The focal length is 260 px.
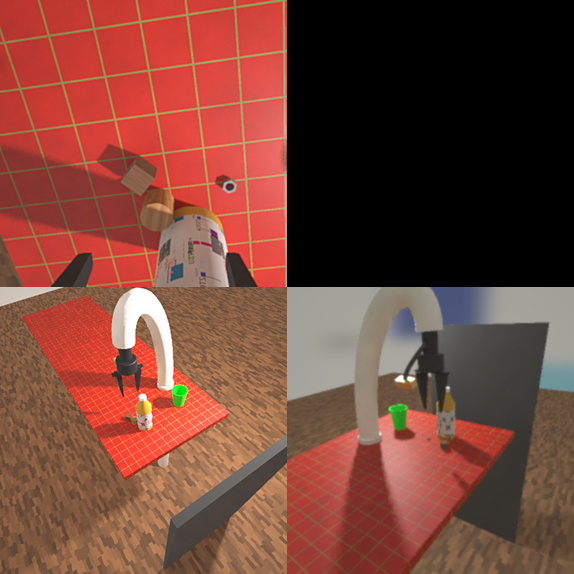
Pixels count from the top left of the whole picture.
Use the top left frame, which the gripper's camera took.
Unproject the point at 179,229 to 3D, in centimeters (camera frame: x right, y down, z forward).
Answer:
(3.4, 8.0, 23.7)

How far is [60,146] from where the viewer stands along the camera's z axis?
10.50 inches

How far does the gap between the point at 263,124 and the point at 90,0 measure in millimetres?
183

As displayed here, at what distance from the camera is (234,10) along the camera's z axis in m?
0.202

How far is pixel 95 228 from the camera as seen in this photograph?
0.294 meters

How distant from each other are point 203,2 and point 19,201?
0.266 m

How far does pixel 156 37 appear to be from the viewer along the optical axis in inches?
8.62

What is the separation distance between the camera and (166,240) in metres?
0.238

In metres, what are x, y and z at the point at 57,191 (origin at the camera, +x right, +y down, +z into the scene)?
(-0.087, 0.050, 0.285)

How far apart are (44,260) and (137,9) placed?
0.287 metres

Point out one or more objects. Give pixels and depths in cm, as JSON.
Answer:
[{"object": "nut", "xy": [232, 187], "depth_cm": 25.0}, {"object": "block", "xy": [140, 175], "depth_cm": 23.8}, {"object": "cylinder", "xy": [157, 210], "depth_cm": 24.2}]

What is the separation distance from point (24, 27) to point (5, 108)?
2.96 inches

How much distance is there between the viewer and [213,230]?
0.773ft

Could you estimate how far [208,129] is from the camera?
0.237 m

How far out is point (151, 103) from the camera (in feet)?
0.781
